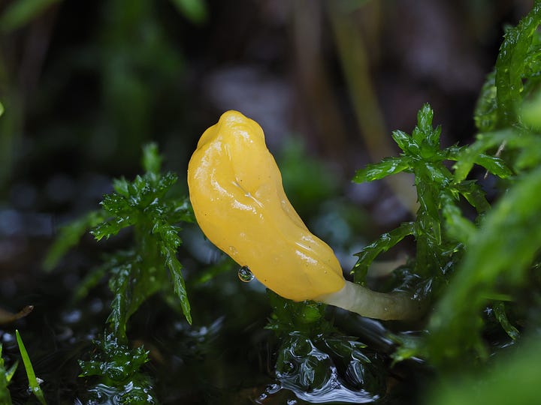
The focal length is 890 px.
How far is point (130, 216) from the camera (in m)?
0.107
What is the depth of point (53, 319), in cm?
11.7
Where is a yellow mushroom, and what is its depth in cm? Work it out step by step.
Position in the image: (269, 223)
Opposite edges: (197, 147), (379, 318)
Size in the image = √((379 − 197)² + (318 − 147)²) = 250 px
Real size ≈ 2.6 cm
Distance = focal length × real size ÷ size in the image = 890 × 2.6 ÷ 250 = 9.3 cm
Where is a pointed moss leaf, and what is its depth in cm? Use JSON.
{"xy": [177, 279], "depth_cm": 9.9}
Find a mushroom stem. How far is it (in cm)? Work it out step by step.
Position in the image: (374, 303)
Opposite edges: (315, 298), (424, 310)
Size in the image = √((424 − 315)² + (310 − 298)²) = 110 px
Real size ≈ 1.2 cm
Distance = focal length × real size ÷ size in the image = 890 × 1.2 ÷ 110 = 9.7 cm
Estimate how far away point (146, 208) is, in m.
0.108
